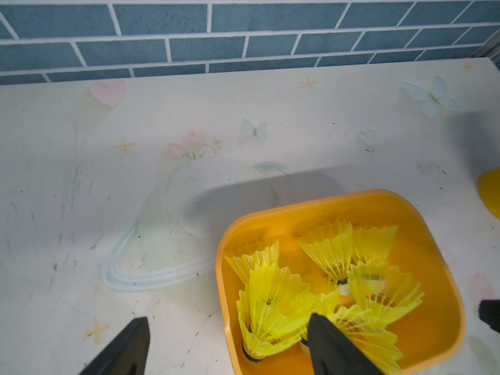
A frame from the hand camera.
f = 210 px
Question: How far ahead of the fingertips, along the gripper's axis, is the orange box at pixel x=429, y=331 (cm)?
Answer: 7.6 centimetres

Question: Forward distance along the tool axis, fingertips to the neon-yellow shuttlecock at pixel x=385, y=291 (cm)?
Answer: 10.7 centimetres

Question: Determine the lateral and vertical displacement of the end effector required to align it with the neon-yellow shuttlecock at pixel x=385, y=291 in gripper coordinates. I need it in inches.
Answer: Right: 7.1 inches, down: 4.2 inches

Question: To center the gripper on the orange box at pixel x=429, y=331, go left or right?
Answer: Right

